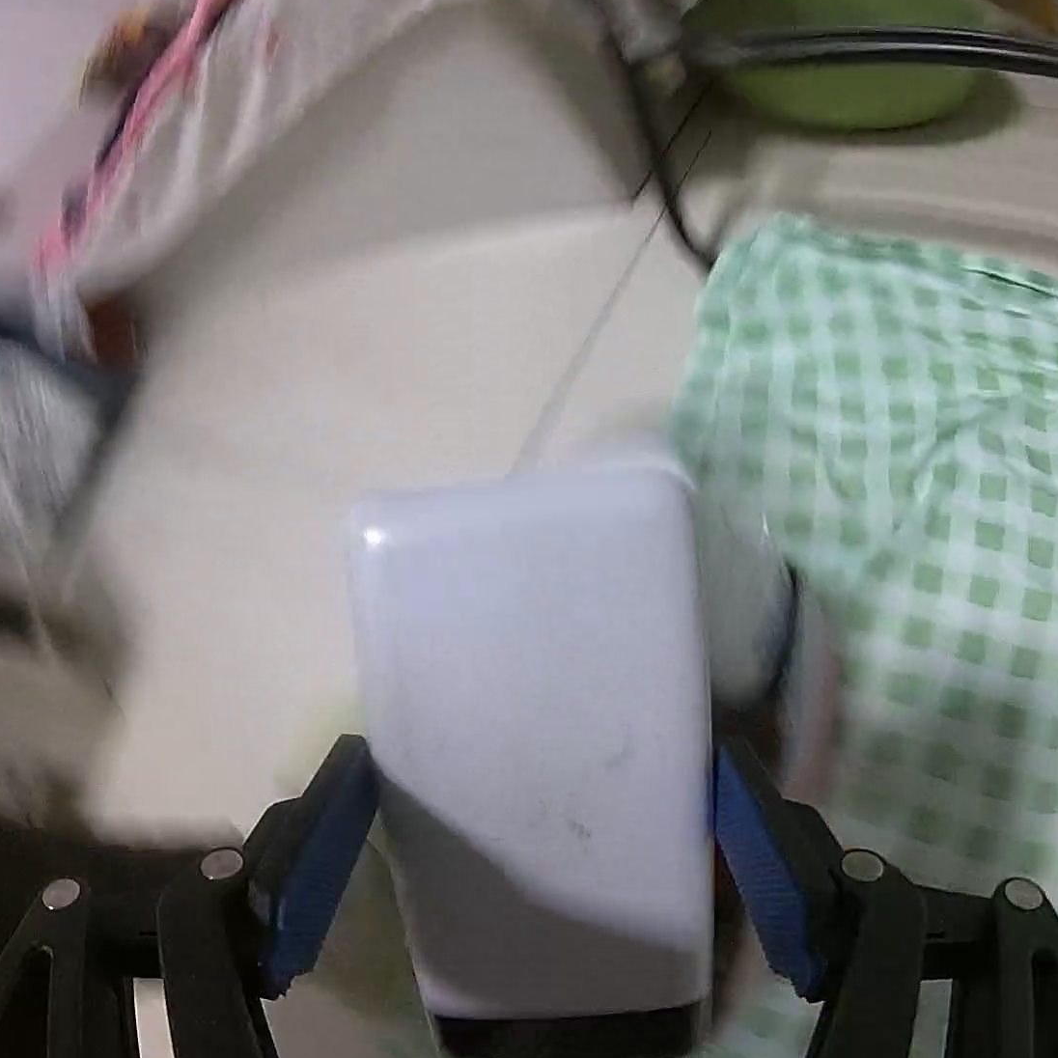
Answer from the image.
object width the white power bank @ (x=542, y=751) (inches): 2.4
